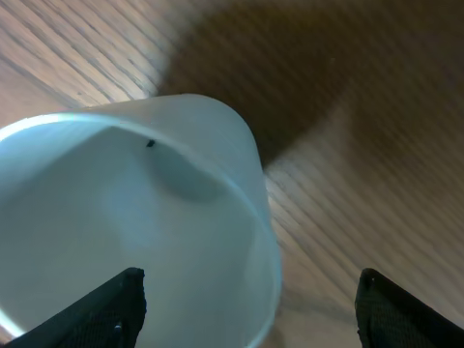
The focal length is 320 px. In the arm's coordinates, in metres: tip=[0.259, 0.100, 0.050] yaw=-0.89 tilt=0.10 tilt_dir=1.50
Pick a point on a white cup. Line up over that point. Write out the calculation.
White cup: at (126, 167)
Going straight down, the gripper lands at: (260, 196)
Offset right in the image ≈ -0.058 m
Offset up in the image ≈ 0.020 m
Image right, in the arm's axes = (cos(yaw), sin(yaw)) = (cos(-0.89), sin(-0.89)) = (0.629, -0.777)
Image up, in the arm's axes = (-sin(yaw), cos(yaw)) = (0.777, 0.629)
Move = offset right × image right + offset up × image up = -0.058 × (0.629, -0.777) + 0.020 × (0.777, 0.629) = (-0.021, 0.058) m
New position = tip + move = (0.259, 0.100) + (-0.021, 0.058) = (0.238, 0.158) m
Length of the move = √((-0.021)² + 0.058²) = 0.062 m
Lined up before the move (within 0.02 m)? 0.062 ≥ 0.02, so no
